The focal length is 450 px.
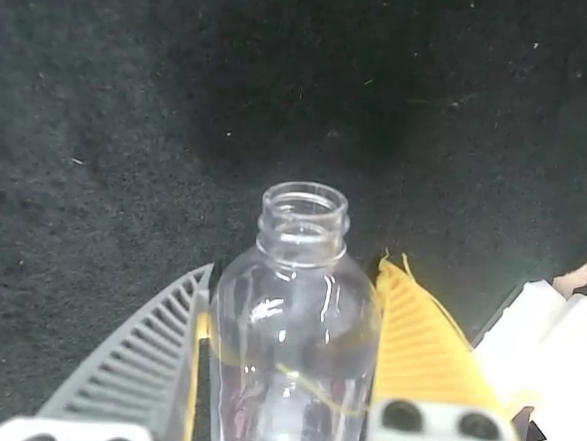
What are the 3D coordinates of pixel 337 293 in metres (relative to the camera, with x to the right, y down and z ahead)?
(0.011, 0.018, 0.113)

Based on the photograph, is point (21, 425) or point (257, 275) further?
point (257, 275)

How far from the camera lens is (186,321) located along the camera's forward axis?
10.6 cm

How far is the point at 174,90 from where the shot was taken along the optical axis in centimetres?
13.1

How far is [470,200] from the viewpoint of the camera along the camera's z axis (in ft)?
0.57

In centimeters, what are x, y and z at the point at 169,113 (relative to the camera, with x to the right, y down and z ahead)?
(-3.7, -3.2, 13.4)

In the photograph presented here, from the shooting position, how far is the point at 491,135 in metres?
0.16

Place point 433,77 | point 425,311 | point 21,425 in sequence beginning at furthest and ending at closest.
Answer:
point 433,77 > point 425,311 > point 21,425

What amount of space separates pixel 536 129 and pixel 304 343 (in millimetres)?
120

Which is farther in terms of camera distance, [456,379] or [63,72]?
[63,72]

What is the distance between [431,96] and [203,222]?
87 mm

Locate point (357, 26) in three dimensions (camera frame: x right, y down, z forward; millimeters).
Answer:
(19, -57, 134)

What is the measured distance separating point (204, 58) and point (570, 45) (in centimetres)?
12.1

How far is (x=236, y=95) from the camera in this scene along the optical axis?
13.6 cm

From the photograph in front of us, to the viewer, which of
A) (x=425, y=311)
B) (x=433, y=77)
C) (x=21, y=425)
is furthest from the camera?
(x=433, y=77)

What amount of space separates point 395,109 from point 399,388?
3.61 inches

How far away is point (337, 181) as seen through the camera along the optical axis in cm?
15.8

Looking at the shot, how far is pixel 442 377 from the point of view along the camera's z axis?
0.09 m

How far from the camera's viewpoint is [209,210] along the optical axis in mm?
152

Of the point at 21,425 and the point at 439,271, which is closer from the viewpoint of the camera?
the point at 21,425

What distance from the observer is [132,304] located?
0.16m

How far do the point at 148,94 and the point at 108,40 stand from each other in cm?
1.7

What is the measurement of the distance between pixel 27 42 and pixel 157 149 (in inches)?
1.69
